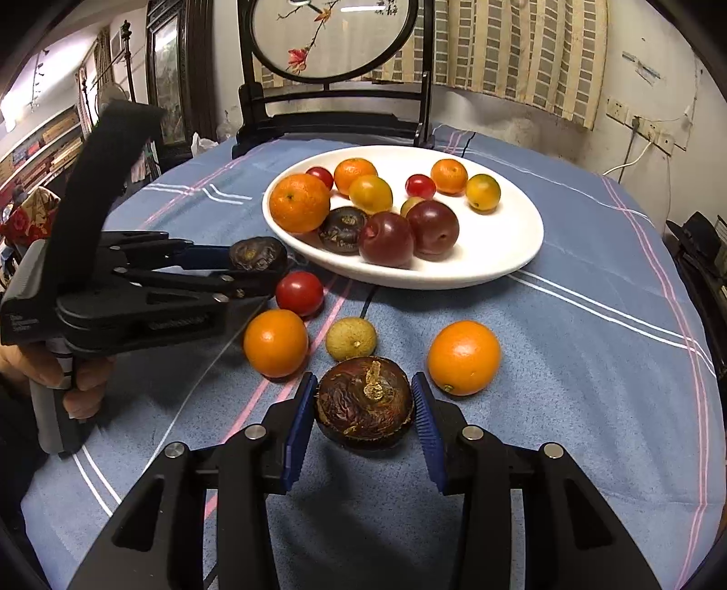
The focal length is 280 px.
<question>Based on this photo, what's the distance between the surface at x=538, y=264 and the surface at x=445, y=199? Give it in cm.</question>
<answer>12.1 cm</answer>
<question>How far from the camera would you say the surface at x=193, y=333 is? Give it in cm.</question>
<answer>10.7 cm</answer>
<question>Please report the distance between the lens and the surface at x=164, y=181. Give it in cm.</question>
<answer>38.1 cm</answer>
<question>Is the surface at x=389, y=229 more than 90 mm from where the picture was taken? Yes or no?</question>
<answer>Yes</answer>
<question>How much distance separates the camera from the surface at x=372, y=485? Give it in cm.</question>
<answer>11.1 cm</answer>
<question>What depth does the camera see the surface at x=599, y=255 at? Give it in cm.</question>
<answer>22.9 cm</answer>
